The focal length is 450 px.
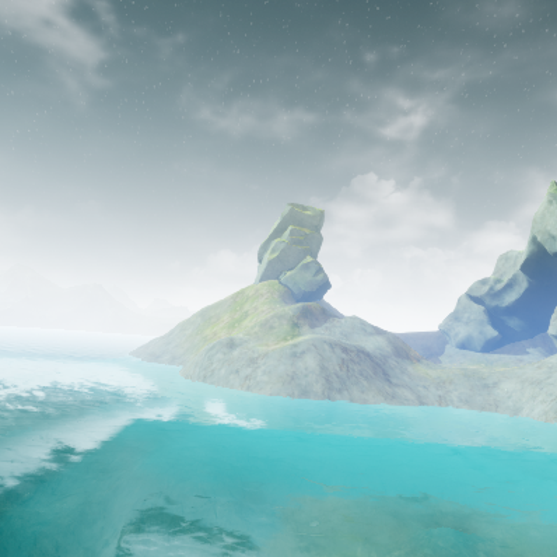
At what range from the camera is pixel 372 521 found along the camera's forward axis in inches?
940

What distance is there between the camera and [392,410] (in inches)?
1335

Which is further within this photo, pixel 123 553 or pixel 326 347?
pixel 326 347

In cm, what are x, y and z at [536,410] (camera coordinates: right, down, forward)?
(1780, 925, 3447)

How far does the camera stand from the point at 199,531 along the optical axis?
75.7 ft

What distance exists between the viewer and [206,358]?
40668 millimetres

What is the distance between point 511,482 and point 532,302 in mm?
43643

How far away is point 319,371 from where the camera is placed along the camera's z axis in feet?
118

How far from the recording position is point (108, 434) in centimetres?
3482

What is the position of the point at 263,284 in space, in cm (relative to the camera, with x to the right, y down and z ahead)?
(-255, 90, 6448)

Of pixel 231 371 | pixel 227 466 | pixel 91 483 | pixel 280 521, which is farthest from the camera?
pixel 231 371

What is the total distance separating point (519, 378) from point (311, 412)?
56.9 ft

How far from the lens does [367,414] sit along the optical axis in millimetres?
33018

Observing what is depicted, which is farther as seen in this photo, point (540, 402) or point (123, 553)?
point (540, 402)

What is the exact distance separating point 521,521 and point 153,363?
141 ft

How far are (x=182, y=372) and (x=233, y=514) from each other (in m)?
20.5

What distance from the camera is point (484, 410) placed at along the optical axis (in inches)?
1431

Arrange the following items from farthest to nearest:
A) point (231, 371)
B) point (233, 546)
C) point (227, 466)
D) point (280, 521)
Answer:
point (231, 371) → point (227, 466) → point (280, 521) → point (233, 546)

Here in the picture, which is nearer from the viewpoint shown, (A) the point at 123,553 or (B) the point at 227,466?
(A) the point at 123,553

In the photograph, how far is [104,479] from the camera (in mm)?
28425

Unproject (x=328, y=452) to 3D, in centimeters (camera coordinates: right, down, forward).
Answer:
(275, 1047, 2808)

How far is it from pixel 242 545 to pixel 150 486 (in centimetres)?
658

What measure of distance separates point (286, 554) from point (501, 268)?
199ft
